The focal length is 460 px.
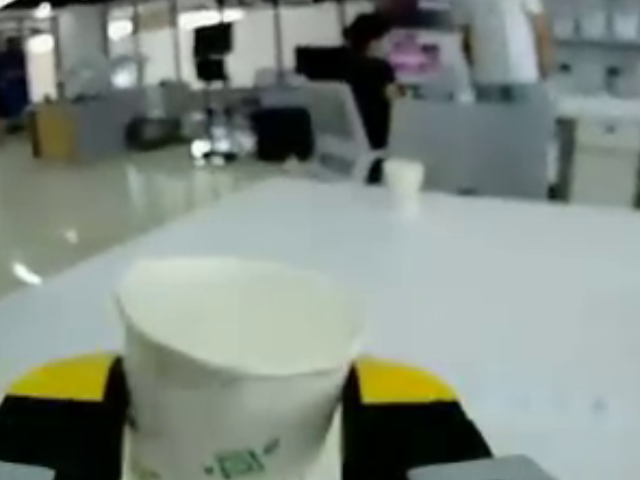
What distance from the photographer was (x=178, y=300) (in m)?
0.097

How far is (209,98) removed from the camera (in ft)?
17.693

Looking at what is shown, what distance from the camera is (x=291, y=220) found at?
85.3 cm

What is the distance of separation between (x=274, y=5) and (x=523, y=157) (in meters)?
5.102

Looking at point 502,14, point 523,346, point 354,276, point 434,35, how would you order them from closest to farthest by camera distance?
1. point 523,346
2. point 354,276
3. point 502,14
4. point 434,35

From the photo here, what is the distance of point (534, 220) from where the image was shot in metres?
0.802

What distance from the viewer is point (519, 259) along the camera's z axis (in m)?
0.656

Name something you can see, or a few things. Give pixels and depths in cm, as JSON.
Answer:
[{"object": "paper cup", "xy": [233, 439], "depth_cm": 9.0}]

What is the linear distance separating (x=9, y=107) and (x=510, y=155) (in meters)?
5.979

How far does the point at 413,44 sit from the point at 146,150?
379.2 centimetres

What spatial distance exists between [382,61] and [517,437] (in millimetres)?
2134

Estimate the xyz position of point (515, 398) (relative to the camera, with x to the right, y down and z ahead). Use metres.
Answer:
(0.187, 0.153, 0.388)

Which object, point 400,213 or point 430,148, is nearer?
point 400,213

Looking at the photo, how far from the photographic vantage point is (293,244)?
2.444 feet

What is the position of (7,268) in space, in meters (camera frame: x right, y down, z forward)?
(-1.932, 0.256, 2.415)

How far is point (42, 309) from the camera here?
0.523 metres

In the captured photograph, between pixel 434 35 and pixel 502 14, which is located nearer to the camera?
pixel 502 14

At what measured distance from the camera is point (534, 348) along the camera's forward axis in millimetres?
455
